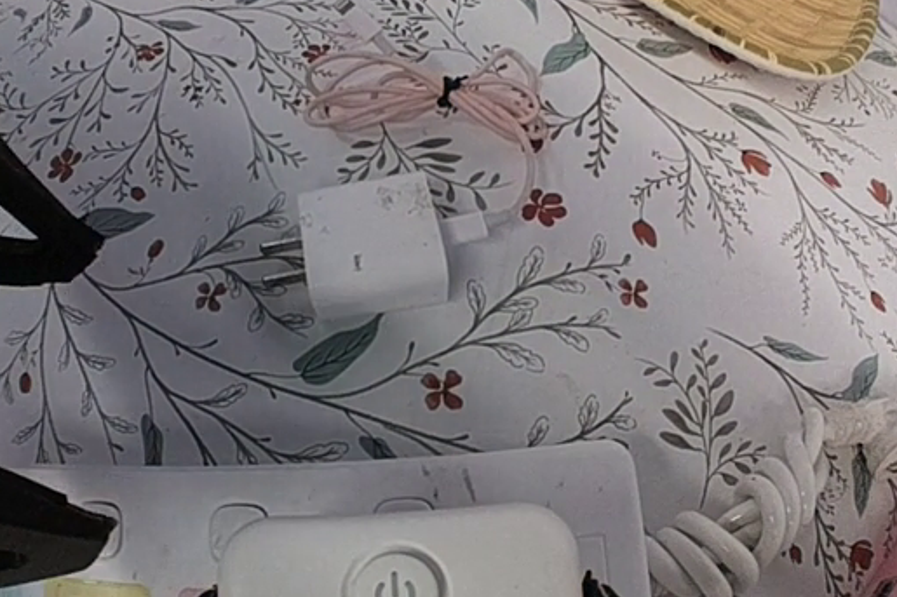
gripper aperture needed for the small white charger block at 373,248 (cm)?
About 4.2 cm across.
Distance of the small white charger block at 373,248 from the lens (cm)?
About 17.5 cm from the camera.
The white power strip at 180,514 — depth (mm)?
About 141 mm.
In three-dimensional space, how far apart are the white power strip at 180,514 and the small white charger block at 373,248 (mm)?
Somewhere around 93 mm.
